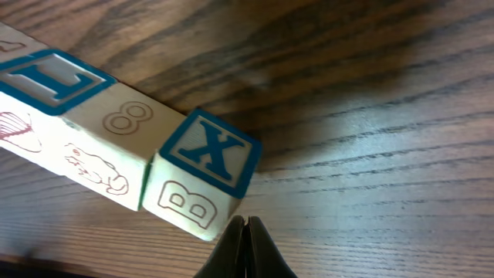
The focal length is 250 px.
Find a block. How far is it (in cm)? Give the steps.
Location: (206, 158)
Edges: (173, 223), (227, 124)
Size in pixels = √((227 − 173)² + (223 − 124)²) = 113 px
True size ≈ 4.0 cm
Depth = focal length × true size / size in pixels = 250 × 4.0 / 113 = 8.8 cm
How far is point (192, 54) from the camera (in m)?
0.085
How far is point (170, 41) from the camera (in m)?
0.084
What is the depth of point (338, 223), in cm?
11.2
